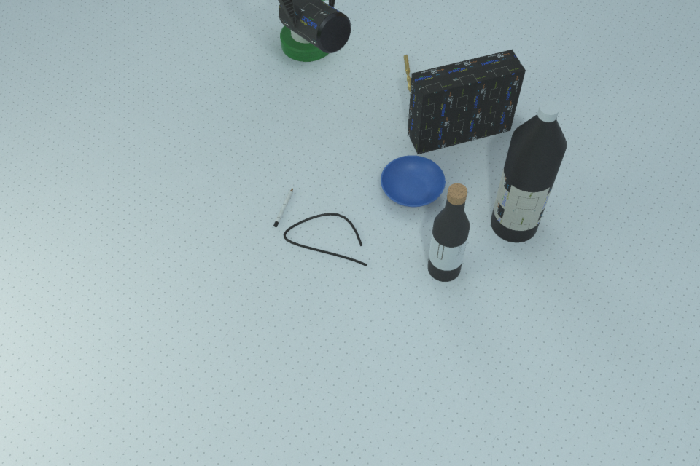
> How far from the camera would you say the bottle near (529, 175) is?
1.14 m
> How far does the pen near (283, 208) sit from the can near (319, 24)?
0.39 m
> Work out whether the pen near (283, 208) or the can near (319, 24) is the more distant one.
the pen
> From the bottle near (529, 175), how far is pixel (42, 330)?
0.87 m
> If I'm looking through this camera, how far away is pixel (287, 32)?
1.59 m
> Q: distance between pixel (636, 130) and pixel (287, 32)?
0.78 m
> Which has the larger depth value, pixel (42, 330) or pixel (267, 4)?
pixel (267, 4)
